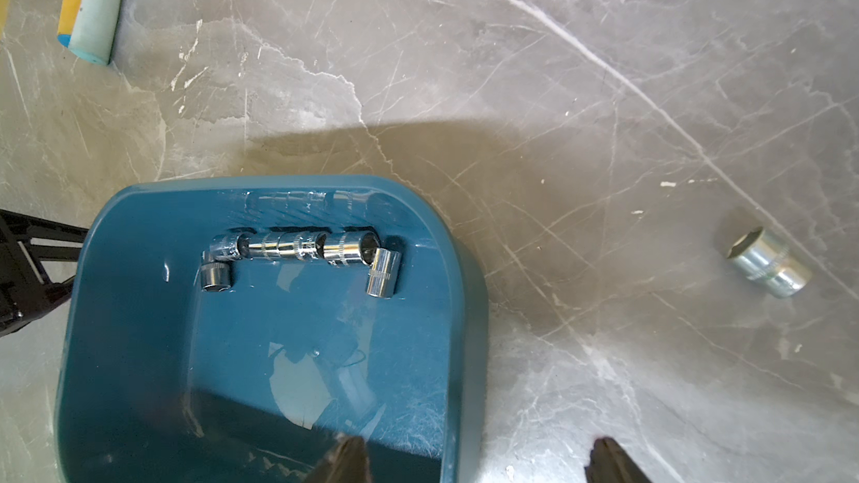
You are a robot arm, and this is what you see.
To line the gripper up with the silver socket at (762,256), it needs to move 11 centimeters to the right.
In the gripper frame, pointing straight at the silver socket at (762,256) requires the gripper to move up.
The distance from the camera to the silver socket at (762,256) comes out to 13 centimeters.
